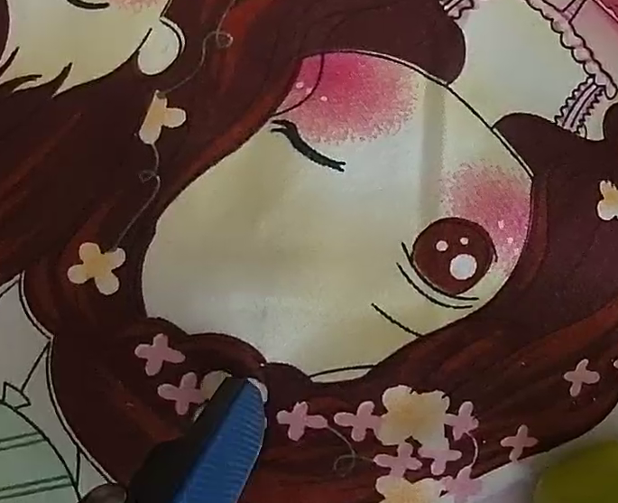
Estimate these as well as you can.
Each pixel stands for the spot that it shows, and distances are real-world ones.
The distance of the point at (x=367, y=123) from the point at (x=22, y=89) is about 8.8 centimeters.
By my estimate, the point at (x=526, y=479) is 13.1 centimeters from the camera.
The range from the camera to the point at (x=276, y=249) is 12.7 centimeters.
The depth at the point at (x=184, y=321) is 12.4 centimeters.
The distance from the camera to the point at (x=593, y=454) comes out to 11.9 centimeters.
